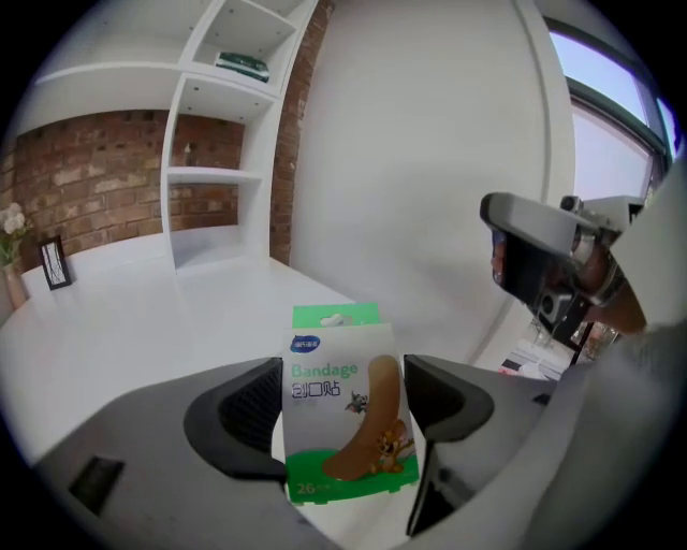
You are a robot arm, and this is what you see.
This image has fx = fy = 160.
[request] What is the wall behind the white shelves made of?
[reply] Red-brown brick
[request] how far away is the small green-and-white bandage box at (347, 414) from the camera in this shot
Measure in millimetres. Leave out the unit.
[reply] 65
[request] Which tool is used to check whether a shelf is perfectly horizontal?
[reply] A spirit level
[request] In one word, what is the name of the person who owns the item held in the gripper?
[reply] Unknown
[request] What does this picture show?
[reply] A gripper holds a small green-and-white bandage box in front of a white surface, with white shelves and a brick wall behind it and a second gripper-like device on the right.
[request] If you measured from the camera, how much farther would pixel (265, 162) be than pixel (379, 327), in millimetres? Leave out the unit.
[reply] 310
